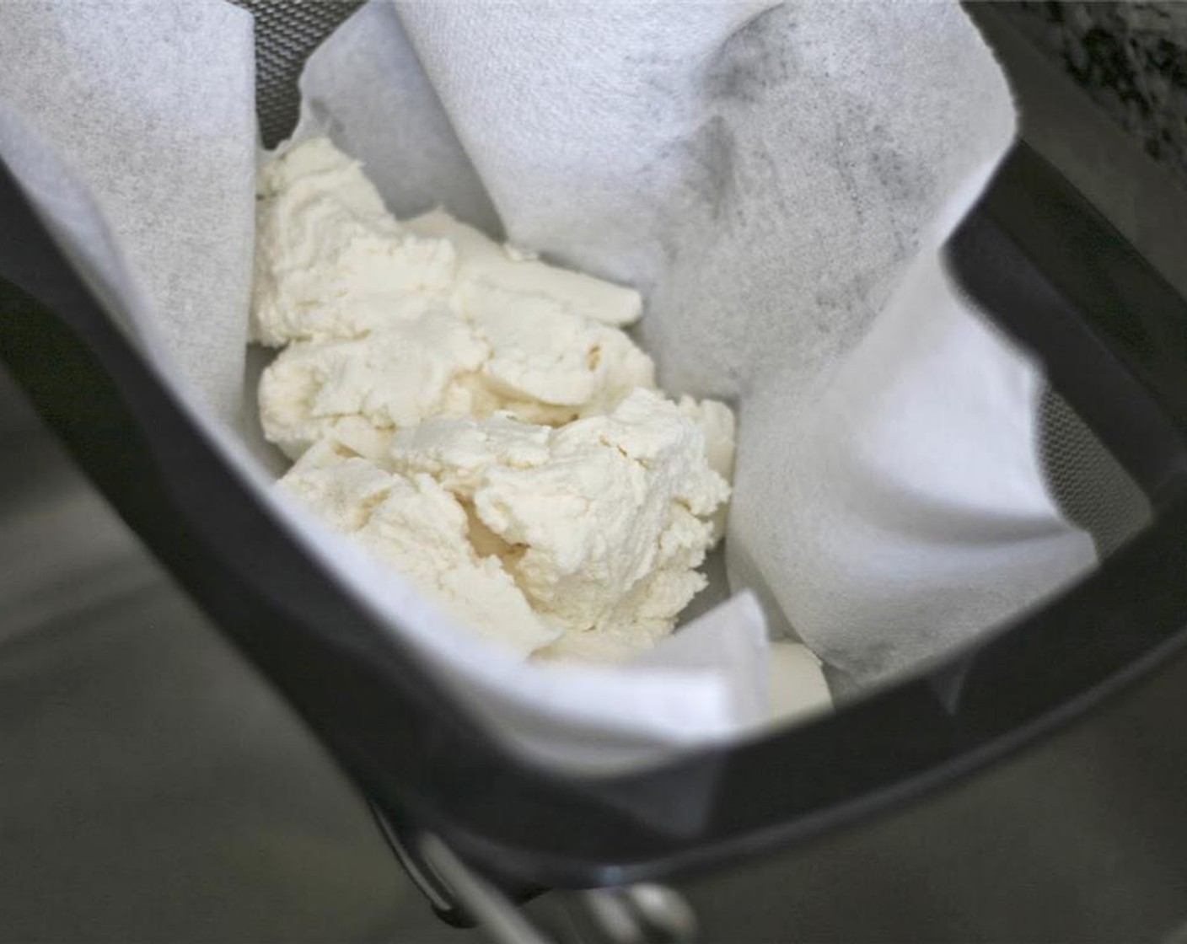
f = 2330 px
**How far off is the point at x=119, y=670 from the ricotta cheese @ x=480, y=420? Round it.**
~15 cm

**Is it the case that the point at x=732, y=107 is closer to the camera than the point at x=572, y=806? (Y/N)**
N

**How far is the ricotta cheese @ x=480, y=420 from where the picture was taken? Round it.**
~48 cm

